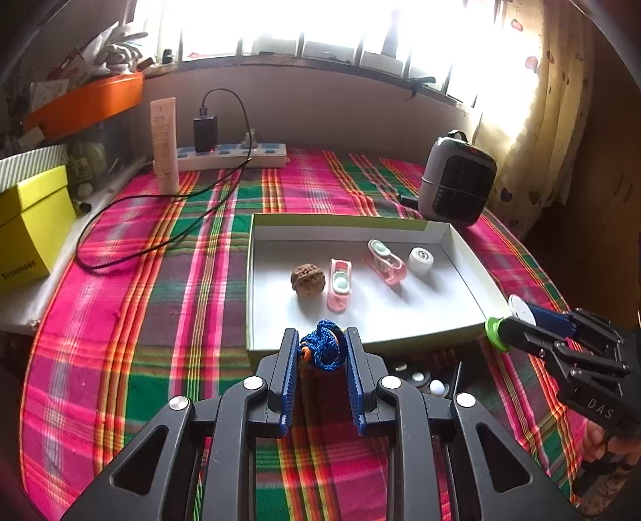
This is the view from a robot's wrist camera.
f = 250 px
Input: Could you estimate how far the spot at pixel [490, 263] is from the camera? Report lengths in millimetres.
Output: 305
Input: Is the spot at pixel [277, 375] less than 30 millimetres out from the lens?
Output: No.
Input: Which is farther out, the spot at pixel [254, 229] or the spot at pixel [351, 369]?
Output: spot at pixel [254, 229]
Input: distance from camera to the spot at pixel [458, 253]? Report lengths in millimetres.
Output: 270
